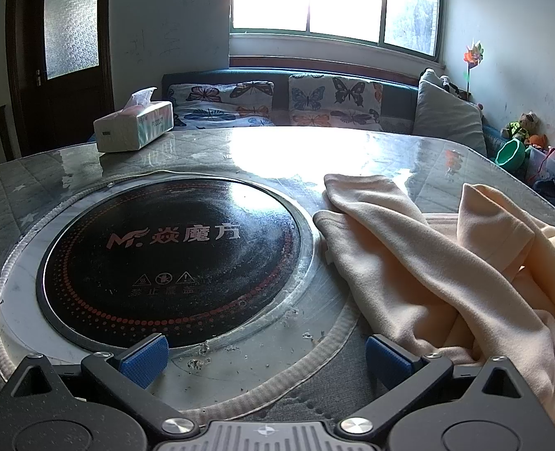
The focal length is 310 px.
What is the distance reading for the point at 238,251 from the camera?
22.5cm

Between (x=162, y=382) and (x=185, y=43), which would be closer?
(x=162, y=382)

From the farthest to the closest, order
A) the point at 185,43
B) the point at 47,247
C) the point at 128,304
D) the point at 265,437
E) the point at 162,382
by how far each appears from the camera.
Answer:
1. the point at 185,43
2. the point at 47,247
3. the point at 128,304
4. the point at 162,382
5. the point at 265,437

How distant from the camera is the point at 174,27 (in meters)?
1.560

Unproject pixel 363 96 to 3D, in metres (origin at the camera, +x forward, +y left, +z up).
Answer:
(1.765, -0.537, 0.825)

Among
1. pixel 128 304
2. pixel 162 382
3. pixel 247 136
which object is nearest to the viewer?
pixel 162 382

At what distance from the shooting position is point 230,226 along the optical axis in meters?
0.253

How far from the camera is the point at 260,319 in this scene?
0.559 ft

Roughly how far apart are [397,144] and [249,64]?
5.956 ft

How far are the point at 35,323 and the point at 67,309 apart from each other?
2.6cm

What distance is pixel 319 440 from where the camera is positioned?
0.168 feet

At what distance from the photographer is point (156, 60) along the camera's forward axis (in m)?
1.635

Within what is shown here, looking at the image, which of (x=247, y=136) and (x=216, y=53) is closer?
(x=247, y=136)

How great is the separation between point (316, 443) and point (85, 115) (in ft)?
7.919

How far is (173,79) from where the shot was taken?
1.639 meters

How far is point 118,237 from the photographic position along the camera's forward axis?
0.772ft

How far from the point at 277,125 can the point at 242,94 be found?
0.279m

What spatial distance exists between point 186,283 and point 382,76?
258.1cm

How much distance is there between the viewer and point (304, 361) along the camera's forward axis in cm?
14.5

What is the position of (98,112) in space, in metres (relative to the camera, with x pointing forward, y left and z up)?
(1.821, 1.262, 0.853)

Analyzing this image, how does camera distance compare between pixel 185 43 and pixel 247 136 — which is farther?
pixel 185 43

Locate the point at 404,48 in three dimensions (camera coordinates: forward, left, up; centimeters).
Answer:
(246.8, -123.5, 177.9)

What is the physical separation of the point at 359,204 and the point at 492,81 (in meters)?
2.677
